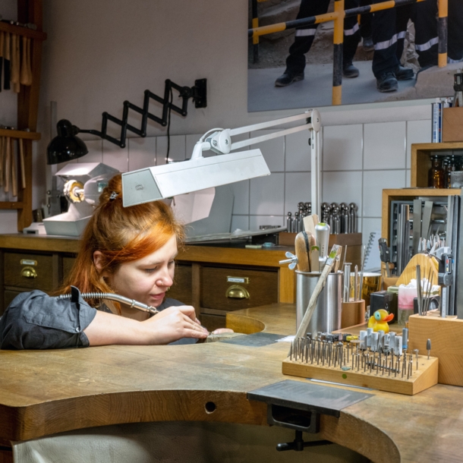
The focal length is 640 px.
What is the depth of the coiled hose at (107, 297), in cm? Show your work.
Edge pixels: (58, 295), (158, 312)
Actual size: about 22.1 cm
Size in pixels = sqrt((158 - 58)^2 + (312 - 295)^2) = 101 px
Depth = focal length * actual size / size in pixels = 640 * 22.1 / 101 = 140.0 cm
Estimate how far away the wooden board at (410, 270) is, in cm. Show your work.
Edge pixels: (395, 283), (437, 283)
Actual size: about 10.7 cm
Size in pixels = 437 - 395 = 42 px
Depth = focal length * actual size / size in pixels = 640 * 10.7 / 42 = 163.0 cm
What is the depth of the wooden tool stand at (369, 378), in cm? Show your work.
Edge pixels: (282, 372), (438, 369)
Actual size: about 25.9 cm
Size in pixels = sqrt((438 - 282)^2 + (372 - 369)^2) = 156 px
Depth = focal length * actual size / size in pixels = 640 * 25.9 / 156 = 106.3 cm
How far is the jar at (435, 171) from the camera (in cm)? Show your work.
Edge pixels: (436, 155), (436, 188)
Actual size: about 12.3 cm
Size in pixels = 188 - 155 = 33 px
Depth = focal length * actual size / size in pixels = 640 * 12.3 / 33 = 238.5 cm
